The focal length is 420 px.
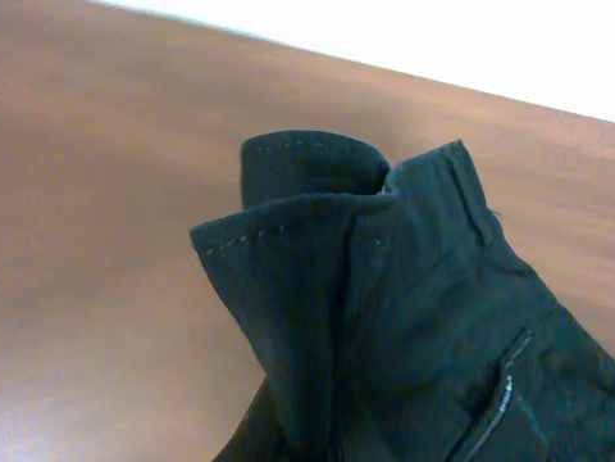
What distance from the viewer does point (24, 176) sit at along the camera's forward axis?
33.9 centimetres

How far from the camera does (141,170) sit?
1.093 ft

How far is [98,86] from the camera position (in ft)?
1.211

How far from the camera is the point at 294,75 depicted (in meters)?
0.357

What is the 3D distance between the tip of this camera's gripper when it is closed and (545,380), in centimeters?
20.1

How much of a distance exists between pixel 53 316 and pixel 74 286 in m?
0.024

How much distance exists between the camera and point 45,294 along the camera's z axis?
29.9 centimetres

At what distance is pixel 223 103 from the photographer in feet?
1.153

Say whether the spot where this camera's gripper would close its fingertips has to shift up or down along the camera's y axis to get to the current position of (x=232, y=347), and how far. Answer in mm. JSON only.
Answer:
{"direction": "down", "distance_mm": 42}

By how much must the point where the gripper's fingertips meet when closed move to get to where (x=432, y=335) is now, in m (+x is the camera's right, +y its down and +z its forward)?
(0.074, 0.027, 0.150)

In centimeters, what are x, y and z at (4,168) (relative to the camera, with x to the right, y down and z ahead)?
(-25.3, -5.2, 34.4)

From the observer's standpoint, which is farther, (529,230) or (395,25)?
(395,25)

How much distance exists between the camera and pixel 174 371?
0.273 meters

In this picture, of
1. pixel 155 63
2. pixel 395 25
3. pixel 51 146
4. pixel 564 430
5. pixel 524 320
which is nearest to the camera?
pixel 564 430

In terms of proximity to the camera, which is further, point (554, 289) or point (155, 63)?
point (155, 63)

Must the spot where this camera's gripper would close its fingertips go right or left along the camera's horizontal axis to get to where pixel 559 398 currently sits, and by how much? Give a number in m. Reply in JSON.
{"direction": "right", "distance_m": 0.141}

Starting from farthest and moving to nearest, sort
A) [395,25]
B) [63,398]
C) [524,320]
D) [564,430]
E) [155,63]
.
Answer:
1. [155,63]
2. [395,25]
3. [63,398]
4. [524,320]
5. [564,430]

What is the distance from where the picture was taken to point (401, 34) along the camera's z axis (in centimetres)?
32.0

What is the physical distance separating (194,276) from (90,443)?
4.78 inches

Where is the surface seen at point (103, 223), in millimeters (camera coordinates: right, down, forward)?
(-157, -5, 317)

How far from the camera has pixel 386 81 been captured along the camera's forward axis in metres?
0.348

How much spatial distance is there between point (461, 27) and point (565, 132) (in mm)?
115

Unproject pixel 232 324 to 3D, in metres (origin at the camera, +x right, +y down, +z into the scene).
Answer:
(-0.051, 0.063, 0.282)

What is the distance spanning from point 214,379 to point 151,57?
0.289m

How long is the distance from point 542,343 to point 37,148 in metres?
0.406

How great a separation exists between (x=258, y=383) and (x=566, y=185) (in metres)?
0.259

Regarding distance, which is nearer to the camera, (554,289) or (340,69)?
(554,289)
